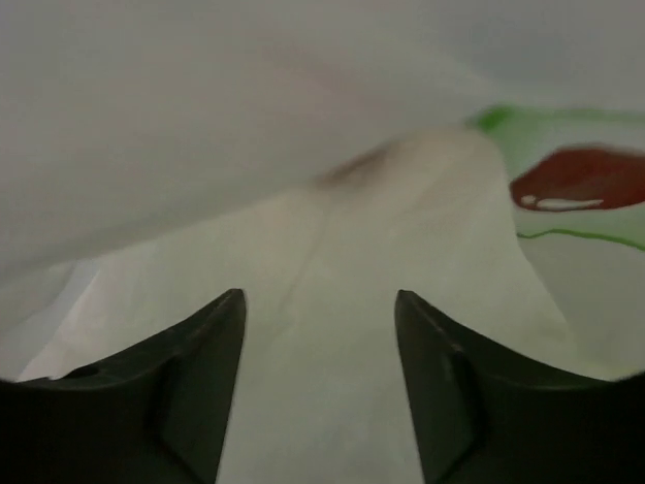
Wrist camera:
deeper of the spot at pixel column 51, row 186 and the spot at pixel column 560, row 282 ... spot at pixel column 51, row 186
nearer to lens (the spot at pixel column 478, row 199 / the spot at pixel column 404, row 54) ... spot at pixel column 478, row 199
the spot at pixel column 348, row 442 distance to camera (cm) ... 18.0
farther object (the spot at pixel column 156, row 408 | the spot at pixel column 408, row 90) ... spot at pixel column 408, row 90
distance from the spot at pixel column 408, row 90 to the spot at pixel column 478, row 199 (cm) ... 8.3
